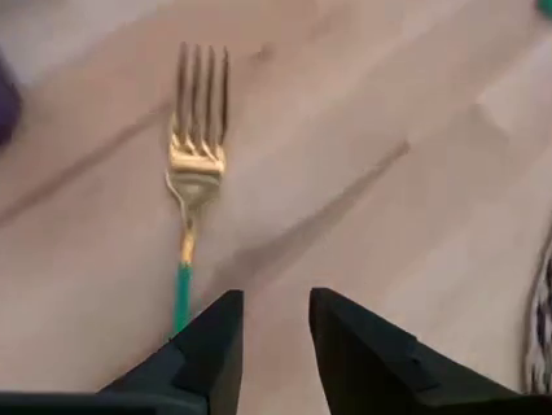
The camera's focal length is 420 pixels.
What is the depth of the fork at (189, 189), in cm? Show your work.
Physical size ≈ 2.2 cm
Opposite edges: (169, 188), (218, 192)
Size in the image = √((218 - 169)² + (192 - 188)²) = 49 px
Distance = focal length × physical size / size in the image = 420 × 2.2 / 49 = 18.9 cm
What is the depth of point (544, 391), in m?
0.188
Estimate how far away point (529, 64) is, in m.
0.224
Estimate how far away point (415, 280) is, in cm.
19.5
